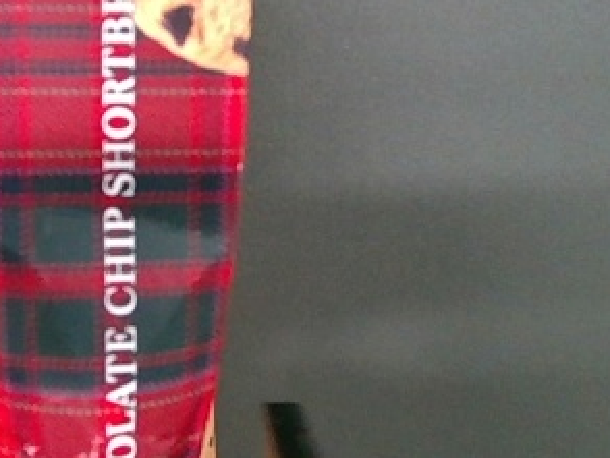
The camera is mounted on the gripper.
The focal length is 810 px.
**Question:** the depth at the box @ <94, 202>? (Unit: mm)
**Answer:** 105 mm

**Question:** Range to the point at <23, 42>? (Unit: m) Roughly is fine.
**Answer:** 0.10 m

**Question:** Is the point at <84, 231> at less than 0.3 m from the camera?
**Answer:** yes

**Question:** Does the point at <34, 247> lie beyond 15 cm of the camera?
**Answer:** no

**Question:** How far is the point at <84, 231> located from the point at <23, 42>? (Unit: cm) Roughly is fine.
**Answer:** 3 cm

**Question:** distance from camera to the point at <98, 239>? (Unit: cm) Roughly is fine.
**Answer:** 11 cm

